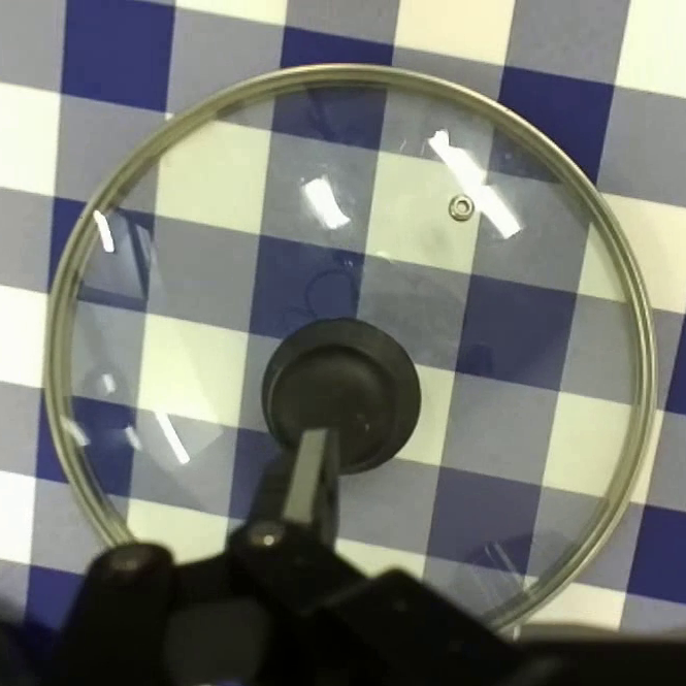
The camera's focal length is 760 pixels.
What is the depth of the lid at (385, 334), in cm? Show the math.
True span ≈ 24.3 cm
Edges: (60, 267), (653, 390)
Span in the image = √((653 - 60)² + (390 - 267)²) = 606 px
Distance from the camera = focal length × true span / span in the image = 760 × 24.3 / 606 = 30.5 cm
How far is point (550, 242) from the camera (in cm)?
29.6
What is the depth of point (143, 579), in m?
0.103
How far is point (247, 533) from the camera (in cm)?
11.6
